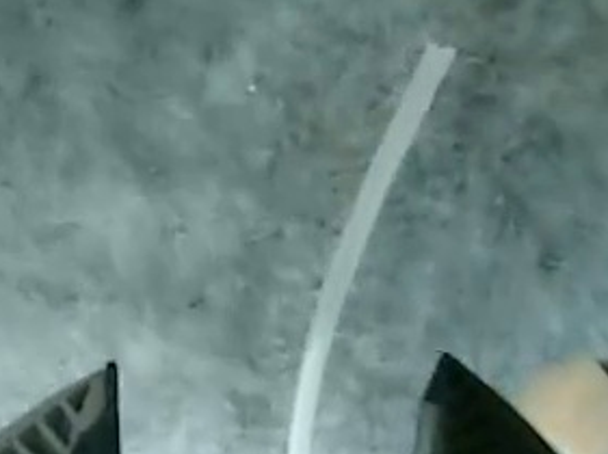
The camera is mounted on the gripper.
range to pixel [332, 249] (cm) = 13.6
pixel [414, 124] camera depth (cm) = 13.0
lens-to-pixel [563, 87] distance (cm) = 13.2
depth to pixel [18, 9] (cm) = 11.5
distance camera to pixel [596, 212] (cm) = 14.1
